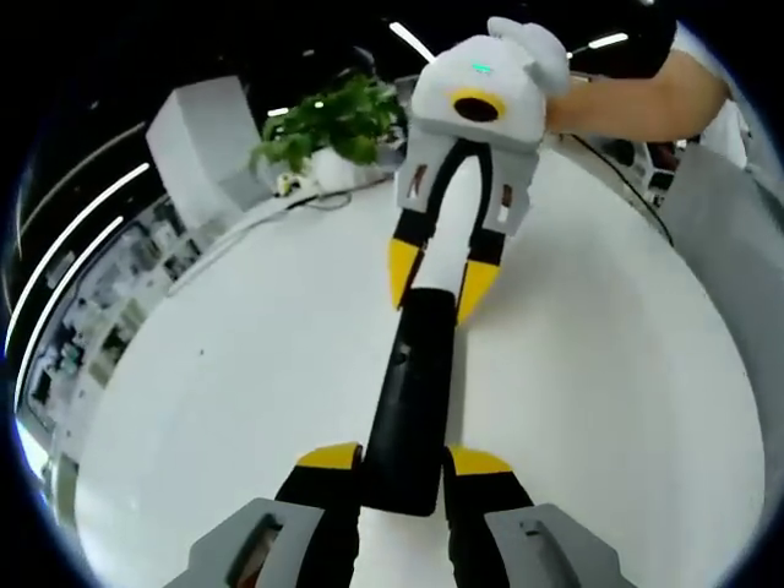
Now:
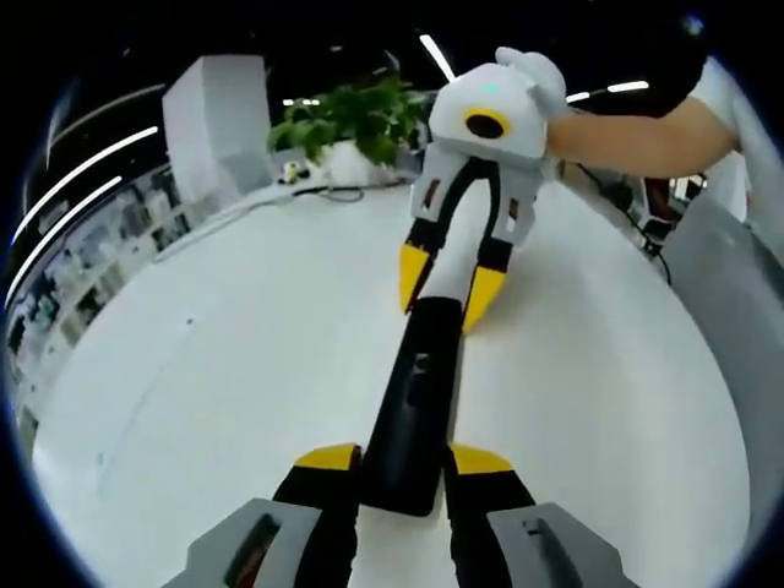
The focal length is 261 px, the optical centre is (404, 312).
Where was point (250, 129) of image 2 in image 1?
[241, 146]
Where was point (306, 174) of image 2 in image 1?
[298, 185]
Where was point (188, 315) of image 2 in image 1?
[199, 346]
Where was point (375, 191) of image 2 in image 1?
[362, 192]
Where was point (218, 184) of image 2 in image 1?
[219, 205]
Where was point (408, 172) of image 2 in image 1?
[392, 166]
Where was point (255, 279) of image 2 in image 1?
[253, 304]
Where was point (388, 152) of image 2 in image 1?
[369, 151]
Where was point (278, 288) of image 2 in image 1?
[273, 310]
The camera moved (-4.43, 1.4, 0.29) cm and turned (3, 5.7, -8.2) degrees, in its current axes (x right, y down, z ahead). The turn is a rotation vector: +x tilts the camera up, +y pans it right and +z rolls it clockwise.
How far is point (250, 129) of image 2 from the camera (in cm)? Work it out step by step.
Match in image 1: (241, 146)
Lens distortion: too large to triangulate
Depth ≈ 200.8 cm
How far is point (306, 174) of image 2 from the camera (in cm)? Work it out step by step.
Match in image 1: (298, 185)
Lens distortion: too large to triangulate
Depth ≈ 83.1 cm
